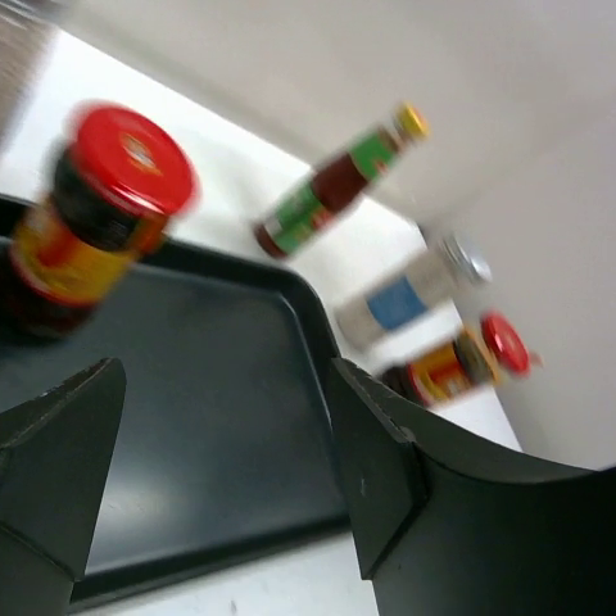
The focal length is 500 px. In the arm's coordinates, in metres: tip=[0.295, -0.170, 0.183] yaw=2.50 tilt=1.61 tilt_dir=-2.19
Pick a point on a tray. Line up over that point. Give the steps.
Tray: at (211, 398)
Spot straight below the gripper: (15, 525)
Offset right in the image ≈ 0.112 m
Offset up in the image ≈ 0.116 m
Image right, in the arm's axes = (cos(yaw), sin(yaw)) = (cos(2.50), sin(2.50)) = (-0.801, 0.598)
Image up, in the arm's axes = (-sin(yaw), cos(yaw)) = (-0.598, -0.801)
Move = offset right × image right + offset up × image up = 0.112 × (-0.801, 0.598) + 0.116 × (-0.598, -0.801) = (-0.159, -0.026) m
Target = tip + move = (0.295, -0.170) + (-0.159, -0.026) = (0.136, -0.196) m
Distance to move = √((-0.159)² + (-0.026)²) = 0.161 m
Lined up already (within 0.02 m)? 0.161 ≥ 0.02, so no
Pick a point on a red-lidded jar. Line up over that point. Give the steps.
Red-lidded jar: at (102, 217)
Spot straight below the gripper: (15, 525)
Offset right in the image ≈ -0.035 m (measured in the arm's xy plane; from this camera angle, the point appears right of the landing spot)
Offset up in the image ≈ 0.094 m
Image right, in the arm's axes = (cos(yaw), sin(yaw)) = (cos(2.50), sin(2.50)) = (-0.801, 0.598)
Image up, in the arm's axes = (-sin(yaw), cos(yaw)) = (-0.598, -0.801)
Move = offset right × image right + offset up × image up = -0.035 × (-0.801, 0.598) + 0.094 × (-0.598, -0.801) = (-0.028, -0.096) m
Target = tip + move = (0.295, -0.170) + (-0.028, -0.096) = (0.267, -0.266) m
Distance to move = √((-0.028)² + (-0.096)²) = 0.100 m
Lined up already (within 0.02 m)? 0.100 ≥ 0.02, so no
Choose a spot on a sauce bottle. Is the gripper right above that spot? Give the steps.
Sauce bottle: at (333, 186)
Spot straight below the gripper: (15, 525)
Offset right in the image ≈ 0.161 m
Offset up in the image ≈ 0.310 m
Image right, in the arm's axes = (cos(yaw), sin(yaw)) = (cos(2.50), sin(2.50)) = (-0.801, 0.598)
Image up, in the arm's axes = (-sin(yaw), cos(yaw)) = (-0.598, -0.801)
Move = offset right × image right + offset up × image up = 0.161 × (-0.801, 0.598) + 0.310 × (-0.598, -0.801) = (-0.314, -0.152) m
Target = tip + move = (0.295, -0.170) + (-0.314, -0.152) = (-0.019, -0.322) m
Distance to move = √((-0.314)² + (-0.152)²) = 0.349 m
Lined up (within 0.02 m)? 0.349 ≥ 0.02, so no
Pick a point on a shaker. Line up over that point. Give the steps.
Shaker: at (416, 289)
Spot straight below the gripper: (15, 525)
Offset right in the image ≈ 0.274 m
Offset up in the image ≈ 0.252 m
Image right, in the arm's axes = (cos(yaw), sin(yaw)) = (cos(2.50), sin(2.50)) = (-0.801, 0.598)
Image up, in the arm's axes = (-sin(yaw), cos(yaw)) = (-0.598, -0.801)
Move = offset right × image right + offset up × image up = 0.274 × (-0.801, 0.598) + 0.252 × (-0.598, -0.801) = (-0.370, -0.038) m
Target = tip + move = (0.295, -0.170) + (-0.370, -0.038) = (-0.075, -0.208) m
Distance to move = √((-0.370)² + (-0.038)²) = 0.372 m
Lined up already (within 0.02 m)? 0.372 ≥ 0.02, so no
